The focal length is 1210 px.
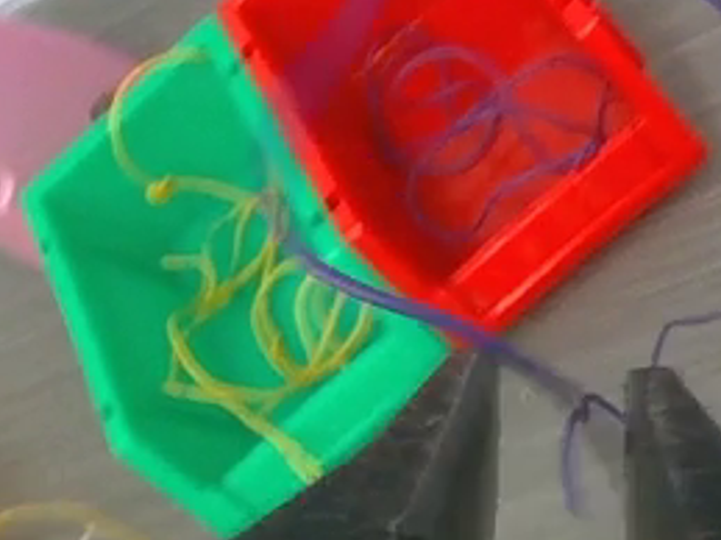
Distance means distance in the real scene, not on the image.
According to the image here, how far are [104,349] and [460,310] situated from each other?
0.487 feet

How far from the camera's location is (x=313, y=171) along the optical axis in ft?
1.510

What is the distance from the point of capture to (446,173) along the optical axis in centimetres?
52.1

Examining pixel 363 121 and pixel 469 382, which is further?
pixel 363 121

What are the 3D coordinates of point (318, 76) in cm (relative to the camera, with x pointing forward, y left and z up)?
(54.7, 1.6, 8.6)

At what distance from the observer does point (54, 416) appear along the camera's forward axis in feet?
2.043

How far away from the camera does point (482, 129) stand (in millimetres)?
518

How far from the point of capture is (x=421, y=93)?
54.3 cm

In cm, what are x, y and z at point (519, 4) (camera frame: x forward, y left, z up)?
(52.7, -7.1, 11.8)

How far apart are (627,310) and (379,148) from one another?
0.139 meters

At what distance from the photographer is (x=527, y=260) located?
0.442 meters

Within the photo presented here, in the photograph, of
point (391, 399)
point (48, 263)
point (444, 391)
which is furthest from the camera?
point (48, 263)

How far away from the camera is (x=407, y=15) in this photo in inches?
21.76

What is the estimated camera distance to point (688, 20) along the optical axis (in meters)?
0.474

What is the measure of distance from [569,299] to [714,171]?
0.076 meters

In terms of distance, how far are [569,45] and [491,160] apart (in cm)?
5.9

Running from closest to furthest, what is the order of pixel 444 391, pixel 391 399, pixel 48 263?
pixel 444 391
pixel 391 399
pixel 48 263

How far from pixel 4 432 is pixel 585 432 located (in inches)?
12.67

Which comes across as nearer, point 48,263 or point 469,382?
point 469,382

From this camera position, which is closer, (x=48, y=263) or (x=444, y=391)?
(x=444, y=391)

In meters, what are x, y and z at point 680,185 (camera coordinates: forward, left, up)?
(0.455, -0.125, 0.033)

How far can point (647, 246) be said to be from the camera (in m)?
0.456

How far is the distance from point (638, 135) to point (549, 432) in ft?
0.393
